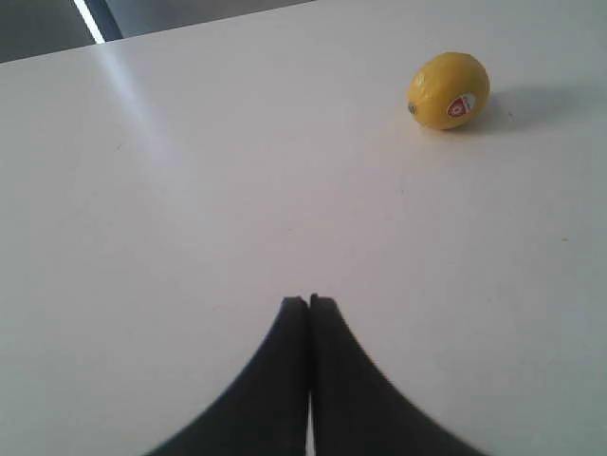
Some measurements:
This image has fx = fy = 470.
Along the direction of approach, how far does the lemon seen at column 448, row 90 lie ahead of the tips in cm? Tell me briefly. Around 25.1 cm forward.
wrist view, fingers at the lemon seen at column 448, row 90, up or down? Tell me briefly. Up, in the image.
